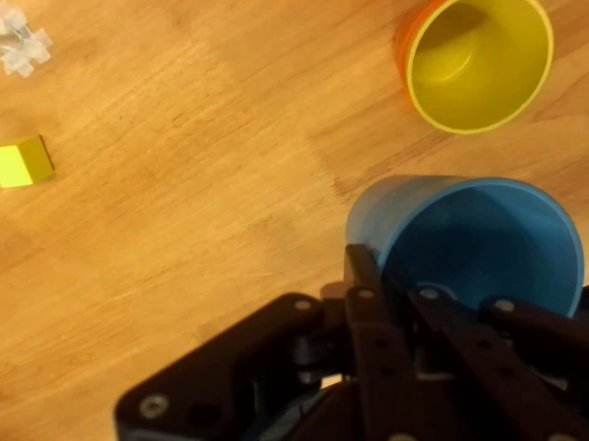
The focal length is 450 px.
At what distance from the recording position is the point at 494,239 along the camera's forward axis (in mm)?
200

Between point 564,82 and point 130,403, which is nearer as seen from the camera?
point 130,403

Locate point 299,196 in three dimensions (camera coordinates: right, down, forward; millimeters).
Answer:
(5, -22, 405)

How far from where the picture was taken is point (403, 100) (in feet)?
1.191

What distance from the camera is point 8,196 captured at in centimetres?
41.1

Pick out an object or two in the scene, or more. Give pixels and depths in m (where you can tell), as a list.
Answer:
- orange cup (405,45)
- yellow cup (481,67): 0.301 m

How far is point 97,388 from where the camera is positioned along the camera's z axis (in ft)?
1.750

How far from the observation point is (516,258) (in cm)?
18.9

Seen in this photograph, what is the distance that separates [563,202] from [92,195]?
423 millimetres

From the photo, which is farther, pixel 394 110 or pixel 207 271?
pixel 207 271

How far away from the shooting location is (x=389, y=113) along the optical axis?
0.368 metres

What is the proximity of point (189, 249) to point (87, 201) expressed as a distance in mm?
102

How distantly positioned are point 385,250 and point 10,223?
406mm

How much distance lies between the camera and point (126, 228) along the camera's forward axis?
0.424 meters

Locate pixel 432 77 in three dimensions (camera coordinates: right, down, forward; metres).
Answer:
(0.100, -0.104, 0.329)

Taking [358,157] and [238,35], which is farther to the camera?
[358,157]

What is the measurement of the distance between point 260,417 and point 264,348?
0.020m

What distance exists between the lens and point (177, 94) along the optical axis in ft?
1.193
